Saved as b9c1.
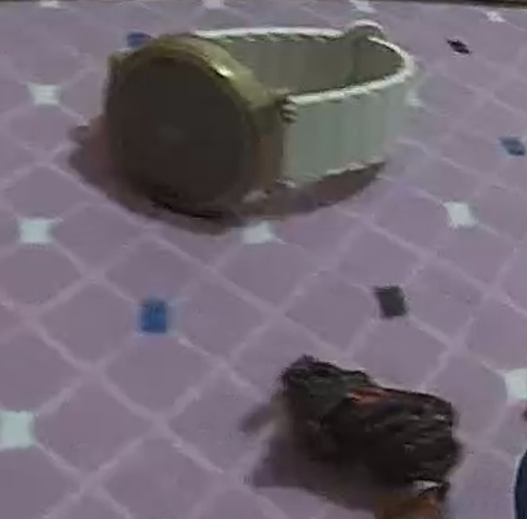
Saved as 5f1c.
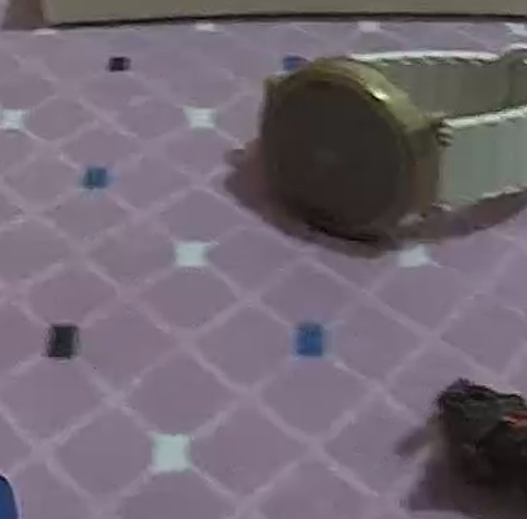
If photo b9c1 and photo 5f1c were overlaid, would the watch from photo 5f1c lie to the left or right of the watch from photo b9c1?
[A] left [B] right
B

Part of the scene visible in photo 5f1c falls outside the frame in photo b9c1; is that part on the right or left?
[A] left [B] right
A

